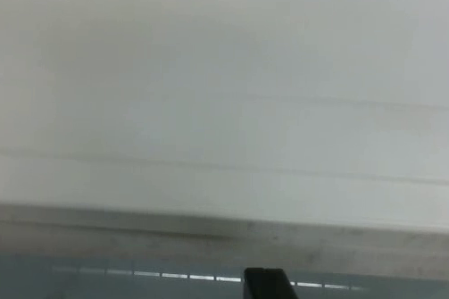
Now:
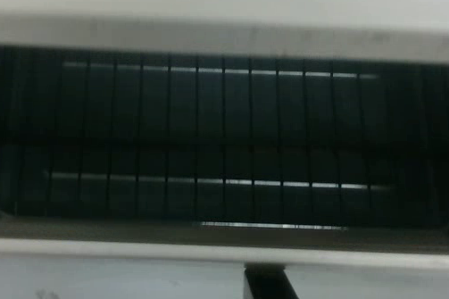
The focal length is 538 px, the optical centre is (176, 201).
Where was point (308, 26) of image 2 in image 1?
[296, 223]
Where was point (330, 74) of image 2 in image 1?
hidden
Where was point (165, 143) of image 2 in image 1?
hidden
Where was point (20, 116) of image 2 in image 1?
hidden
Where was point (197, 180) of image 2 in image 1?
[188, 273]
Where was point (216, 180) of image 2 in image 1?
[206, 274]
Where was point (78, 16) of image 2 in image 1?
[103, 209]
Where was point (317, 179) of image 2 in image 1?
[300, 275]
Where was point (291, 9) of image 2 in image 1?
[281, 208]
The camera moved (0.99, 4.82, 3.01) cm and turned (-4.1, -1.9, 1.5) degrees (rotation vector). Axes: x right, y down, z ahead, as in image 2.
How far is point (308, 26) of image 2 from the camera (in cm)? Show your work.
In image 1: (296, 223)
Lens distortion: small
Corrected for the turn = (296, 223) rotated by (4.1, 1.9, -1.5) degrees = (315, 181)
Shift in y = 181 − 26 = 155 px
Pixels from centre = 181 − 201 = -20 px
Depth = (focal length × move down − pixels from centre × move ahead) ÷ shift = (538 × 4.82 − (-20) × 3.01) ÷ 155 = (2593.16 − (-60.2)) ÷ 155 = 2653.36 ÷ 155 = 17.1 cm
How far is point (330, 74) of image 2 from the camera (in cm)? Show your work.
In image 1: hidden, so can't triangulate
Depth ≈ 50.3 cm
